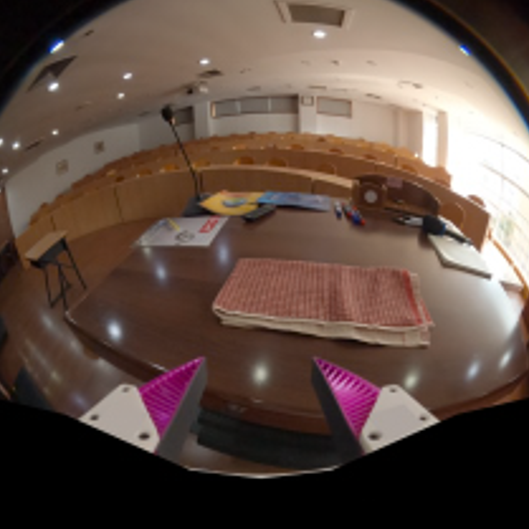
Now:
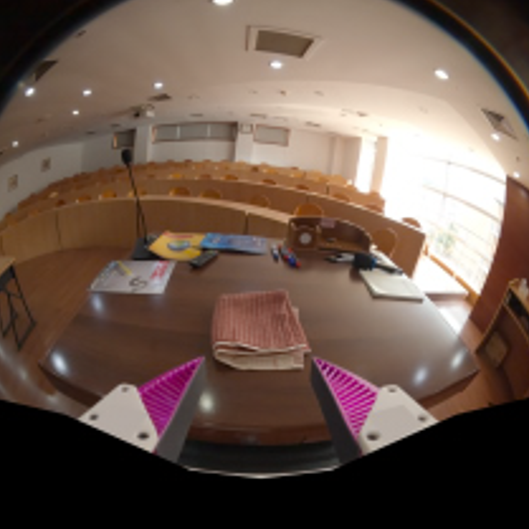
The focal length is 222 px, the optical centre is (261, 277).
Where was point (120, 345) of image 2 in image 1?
[150, 295]
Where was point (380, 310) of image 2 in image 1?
[450, 280]
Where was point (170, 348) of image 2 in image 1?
[203, 299]
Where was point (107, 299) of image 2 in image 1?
[149, 253]
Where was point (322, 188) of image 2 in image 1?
[390, 159]
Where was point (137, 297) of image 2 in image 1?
[181, 249]
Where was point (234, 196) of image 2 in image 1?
[301, 164]
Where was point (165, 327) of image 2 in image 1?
[203, 278]
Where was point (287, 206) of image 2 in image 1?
[356, 175]
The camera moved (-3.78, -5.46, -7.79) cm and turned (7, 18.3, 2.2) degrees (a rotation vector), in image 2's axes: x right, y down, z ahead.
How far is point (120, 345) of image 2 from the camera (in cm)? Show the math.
In image 1: (150, 295)
Lens distortion: too large to triangulate
Depth by eye ≈ 39.8 cm
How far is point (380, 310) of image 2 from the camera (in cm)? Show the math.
In image 1: (450, 280)
Lens distortion: too large to triangulate
Depth by eye ≈ 62.3 cm
